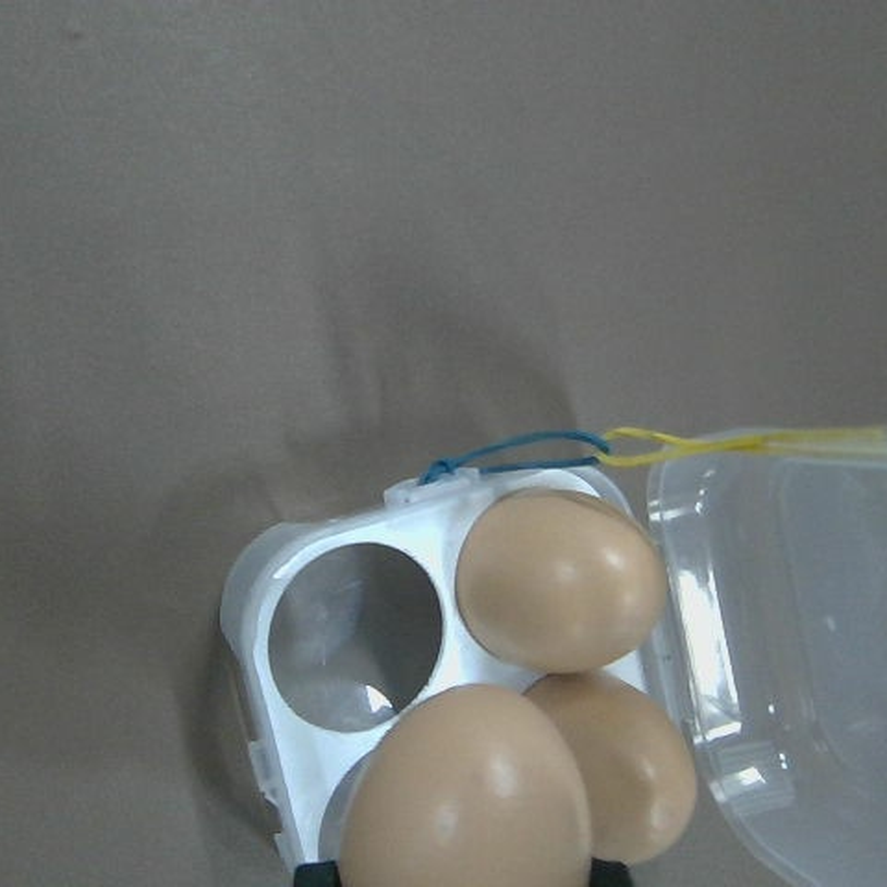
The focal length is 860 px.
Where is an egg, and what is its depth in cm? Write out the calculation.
Location: (466, 799)
Edges: (359, 785), (581, 785)
Size in the image = 581 - 359 = 222 px
Actual size ≈ 3.9 cm
Depth = focal length × actual size / size in the image = 860 × 3.9 / 222 = 15.1 cm
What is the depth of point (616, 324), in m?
0.26
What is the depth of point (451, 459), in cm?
23.1
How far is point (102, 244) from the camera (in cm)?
19.8
